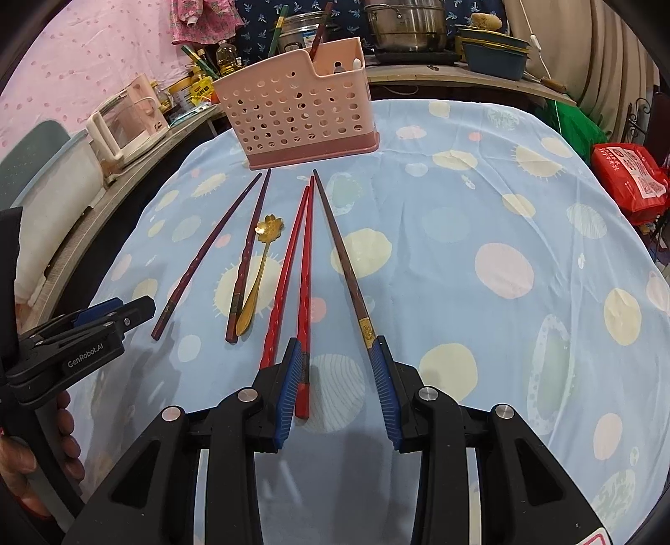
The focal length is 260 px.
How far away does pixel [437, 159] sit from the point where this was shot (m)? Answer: Approximately 0.248 m.
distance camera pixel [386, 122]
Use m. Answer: Approximately 0.331 m.
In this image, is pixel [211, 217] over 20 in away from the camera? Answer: Nope.
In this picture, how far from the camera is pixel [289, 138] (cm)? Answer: Approximately 28.8 cm.
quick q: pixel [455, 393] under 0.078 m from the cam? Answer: Nope.
